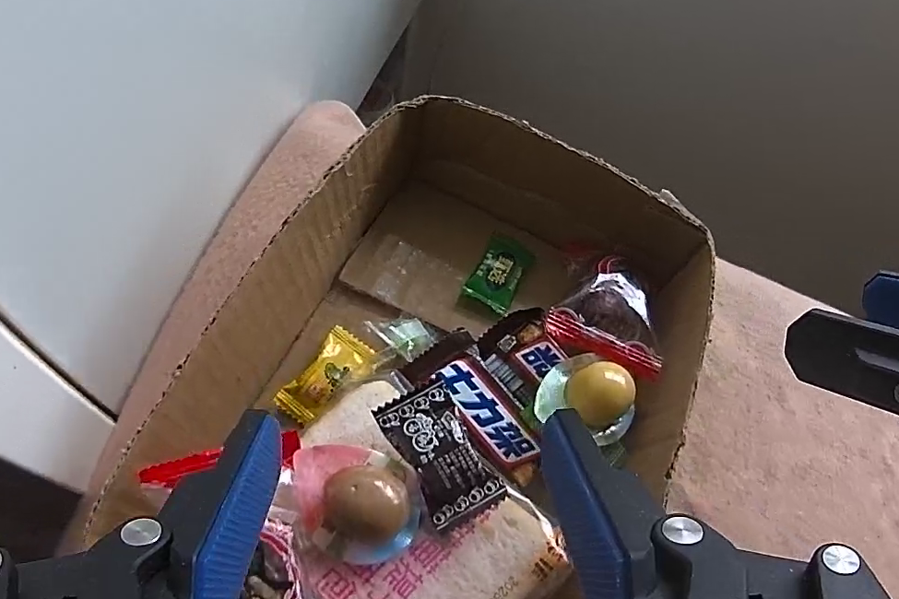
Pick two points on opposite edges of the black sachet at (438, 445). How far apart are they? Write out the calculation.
Real span ~ 5.0 cm
Edges: (410, 392), (476, 515)
Apparent span = sqrt((476 - 410)**2 + (515 - 392)**2) = 140 px
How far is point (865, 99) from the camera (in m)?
0.54
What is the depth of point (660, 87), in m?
0.67
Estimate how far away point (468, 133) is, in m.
0.28
